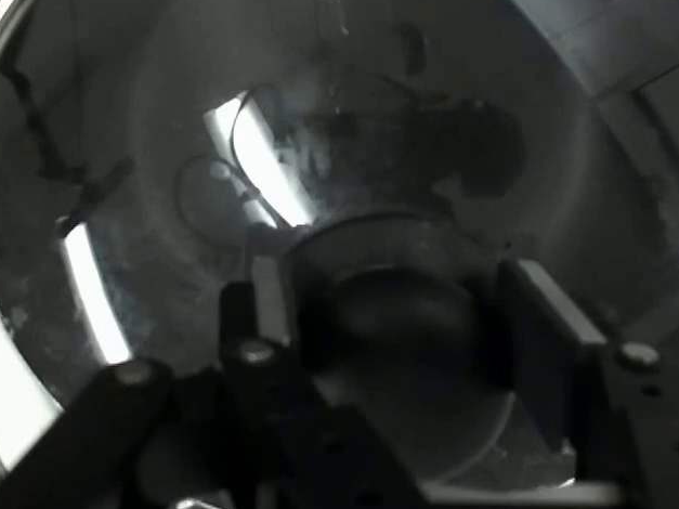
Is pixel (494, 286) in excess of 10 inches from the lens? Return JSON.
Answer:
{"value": false}
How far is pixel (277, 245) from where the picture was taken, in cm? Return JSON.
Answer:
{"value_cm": 21.0}
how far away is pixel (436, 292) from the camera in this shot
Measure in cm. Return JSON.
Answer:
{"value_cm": 15.9}
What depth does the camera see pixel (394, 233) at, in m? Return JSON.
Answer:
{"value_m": 0.172}
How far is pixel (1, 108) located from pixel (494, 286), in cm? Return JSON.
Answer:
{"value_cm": 13.4}
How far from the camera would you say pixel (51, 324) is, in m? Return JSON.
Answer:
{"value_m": 0.212}
